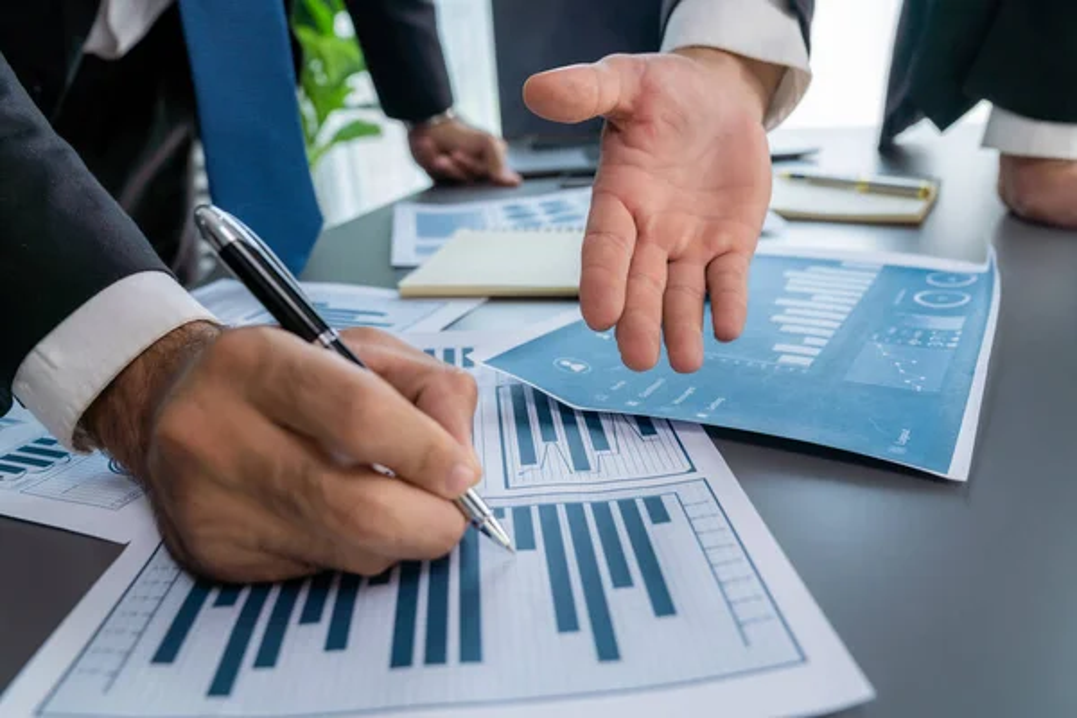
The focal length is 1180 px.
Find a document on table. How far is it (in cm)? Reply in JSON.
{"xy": [810, 361], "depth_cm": 55.3}
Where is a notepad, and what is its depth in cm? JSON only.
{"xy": [501, 266], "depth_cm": 72.8}
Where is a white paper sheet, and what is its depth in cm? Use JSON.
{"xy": [338, 306], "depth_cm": 69.6}
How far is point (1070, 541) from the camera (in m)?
0.43
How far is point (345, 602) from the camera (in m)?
0.41
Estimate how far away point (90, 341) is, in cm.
48.4
